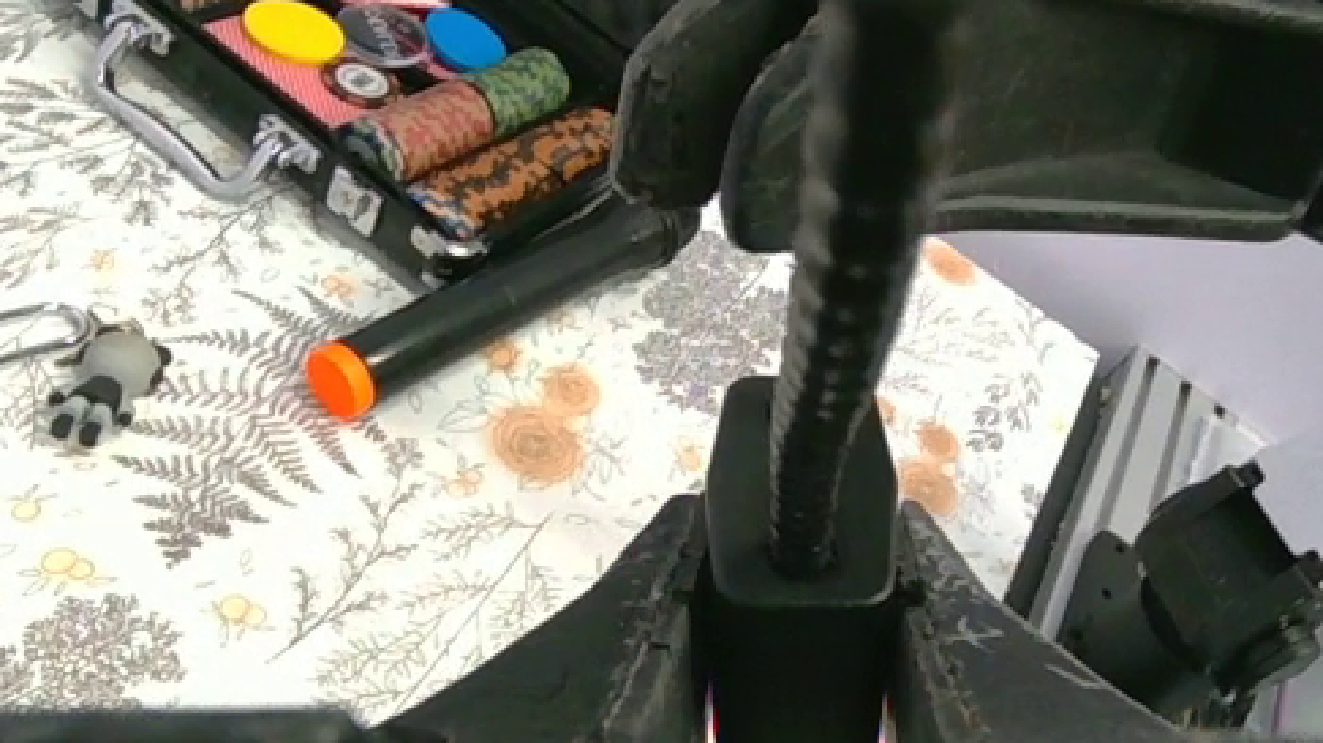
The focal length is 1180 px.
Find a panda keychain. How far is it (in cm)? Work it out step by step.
Pixel: (121, 363)
Edges: (60, 439), (141, 333)
Size in pixels = √((141 − 60)² + (439 − 333)²) = 133 px
True size ≈ 5.1 cm
Depth = focal length × true size / size in pixels = 1180 × 5.1 / 133 = 45.2 cm
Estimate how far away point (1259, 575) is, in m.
0.498
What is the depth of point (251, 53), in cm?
59.6
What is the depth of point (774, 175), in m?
0.092
